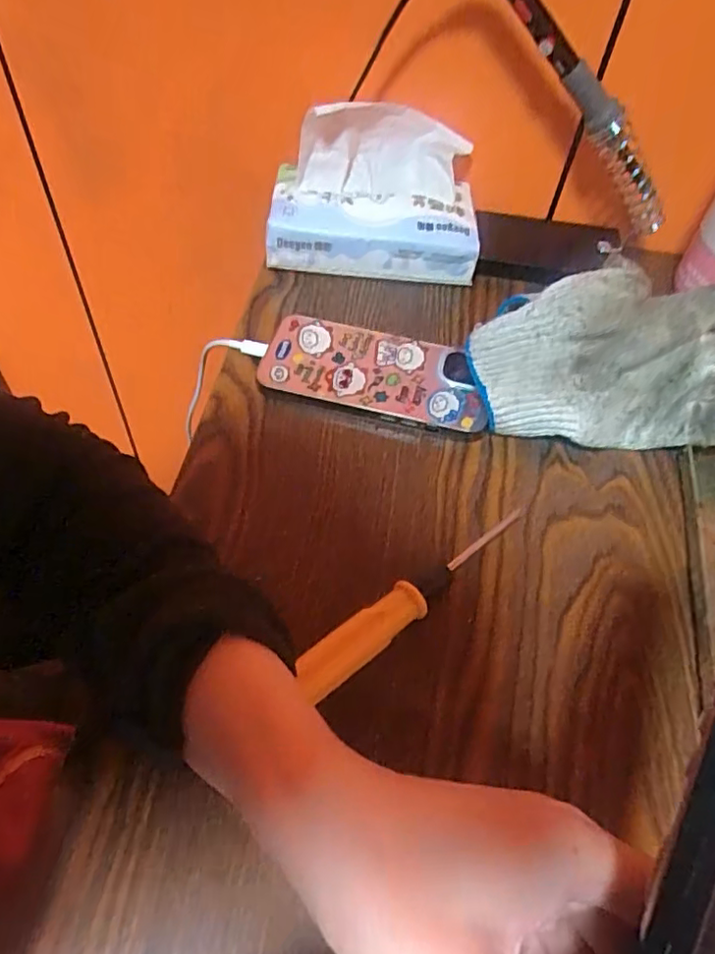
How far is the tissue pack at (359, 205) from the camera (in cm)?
42.4
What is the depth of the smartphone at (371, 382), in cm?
37.5
